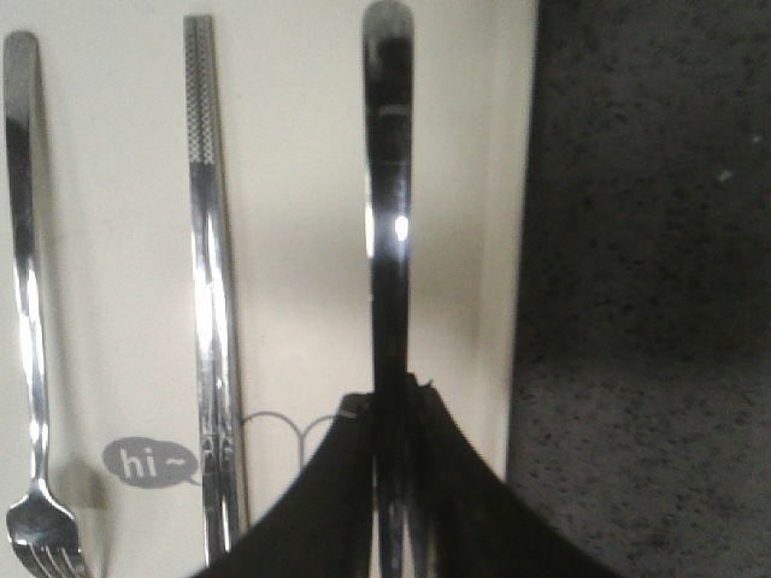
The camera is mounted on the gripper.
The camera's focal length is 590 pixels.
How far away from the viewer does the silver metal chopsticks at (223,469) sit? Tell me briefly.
Around 194 mm.
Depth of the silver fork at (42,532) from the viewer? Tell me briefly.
189 mm or so.
